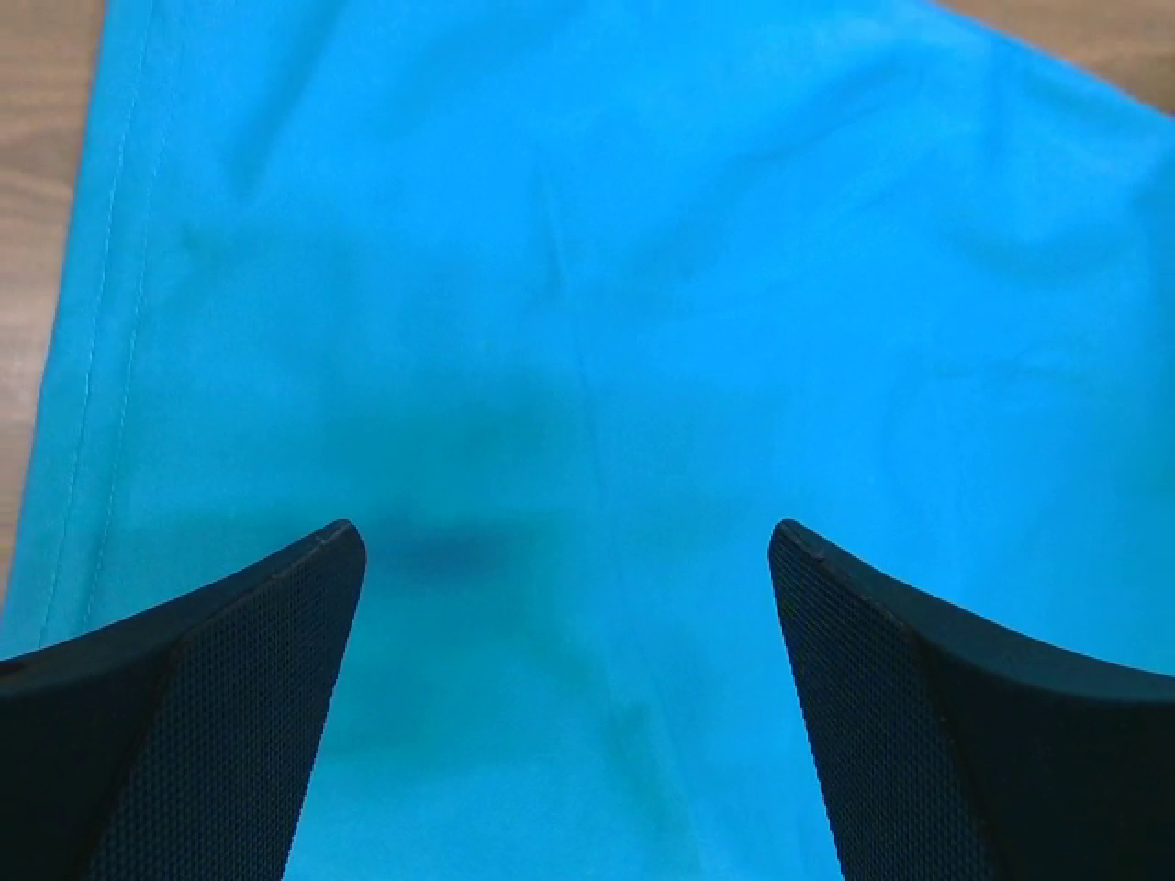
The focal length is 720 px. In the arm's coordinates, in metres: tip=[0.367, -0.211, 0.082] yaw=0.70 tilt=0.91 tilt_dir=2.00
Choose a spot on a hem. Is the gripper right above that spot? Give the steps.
Hem: pixel (92, 368)
Going straight down, the gripper lands at: (499, 511)
Error right in the image: about -0.104 m
Error up in the image: about 0.040 m
Image right, in the arm's axes = (cos(yaw), sin(yaw)) = (cos(0.70), sin(0.70)) = (0.765, 0.644)
Image up, in the arm's axes = (-sin(yaw), cos(yaw)) = (-0.644, 0.765)
Move = error right * image right + error up * image up = -0.104 * (0.765, 0.644) + 0.040 * (-0.644, 0.765) = (-0.105, -0.036) m
Goal = tip + move = (0.367, -0.211) + (-0.105, -0.036) = (0.262, -0.247) m
Length of the move = sqrt((-0.105)^2 + (-0.036)^2) = 0.111 m
Lined up (within 0.02 m)? 0.111 >= 0.02, so no
